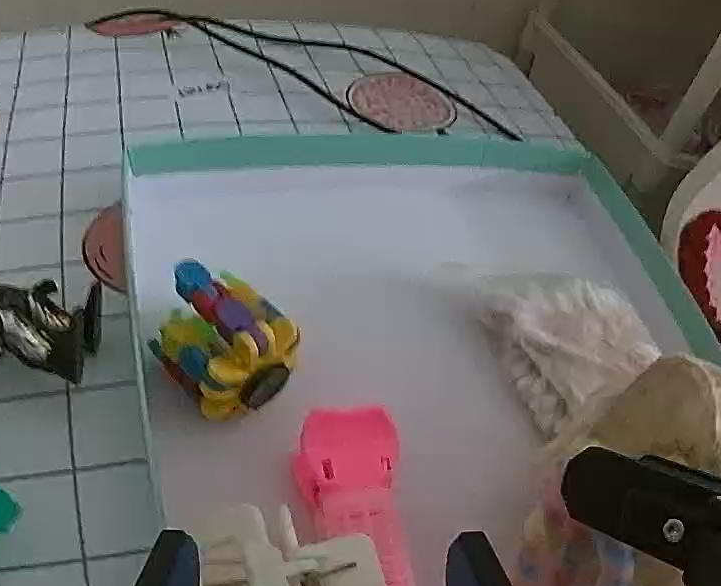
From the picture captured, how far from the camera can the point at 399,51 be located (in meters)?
0.40

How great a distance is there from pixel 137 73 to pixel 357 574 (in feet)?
0.98

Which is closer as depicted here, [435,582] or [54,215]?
[435,582]

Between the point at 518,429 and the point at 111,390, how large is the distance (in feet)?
0.48

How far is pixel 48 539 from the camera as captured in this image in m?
0.15

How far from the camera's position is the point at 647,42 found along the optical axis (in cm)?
55.7

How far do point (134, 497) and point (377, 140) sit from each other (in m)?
0.18

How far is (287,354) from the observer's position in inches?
7.29

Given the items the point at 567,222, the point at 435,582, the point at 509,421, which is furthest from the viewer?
the point at 567,222

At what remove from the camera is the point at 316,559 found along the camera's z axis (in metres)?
0.13

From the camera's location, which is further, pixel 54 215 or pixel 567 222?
pixel 567 222

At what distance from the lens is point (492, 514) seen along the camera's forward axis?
0.19m

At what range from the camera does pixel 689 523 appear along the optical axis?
108 mm

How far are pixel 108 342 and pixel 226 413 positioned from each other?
0.194 ft

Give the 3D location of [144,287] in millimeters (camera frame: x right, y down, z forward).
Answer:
(-79, -3, 217)

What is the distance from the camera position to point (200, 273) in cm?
18.3

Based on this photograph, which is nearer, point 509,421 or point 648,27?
point 509,421

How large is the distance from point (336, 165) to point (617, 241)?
145 mm

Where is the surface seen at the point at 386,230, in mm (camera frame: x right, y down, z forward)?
(11, -27, 266)

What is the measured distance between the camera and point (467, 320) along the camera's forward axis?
246mm

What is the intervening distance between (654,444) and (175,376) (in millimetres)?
147

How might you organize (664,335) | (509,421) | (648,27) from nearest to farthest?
(509,421) → (664,335) → (648,27)

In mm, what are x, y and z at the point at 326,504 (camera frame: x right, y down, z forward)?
(-9, 56, 157)
